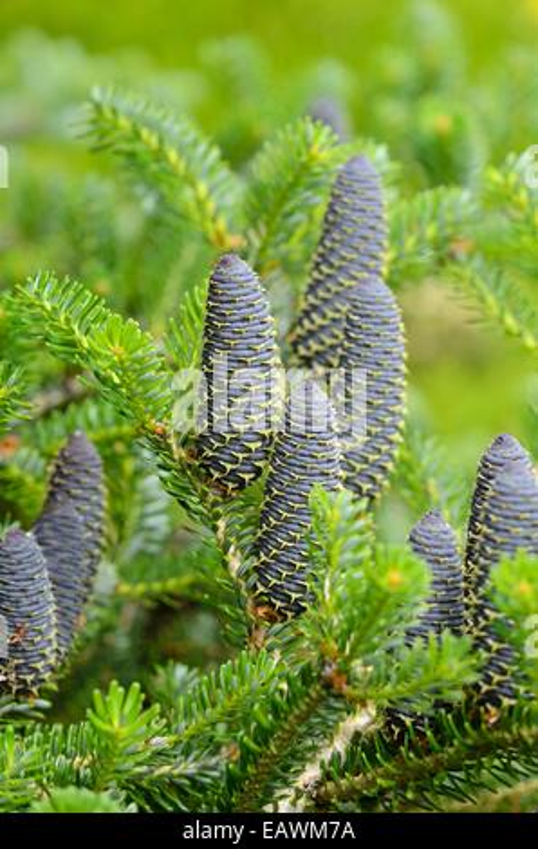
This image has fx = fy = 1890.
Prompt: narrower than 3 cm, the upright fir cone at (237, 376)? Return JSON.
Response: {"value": true}

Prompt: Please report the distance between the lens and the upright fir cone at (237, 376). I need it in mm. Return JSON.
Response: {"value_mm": 474}

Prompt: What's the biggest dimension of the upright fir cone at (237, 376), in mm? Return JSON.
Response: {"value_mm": 58}

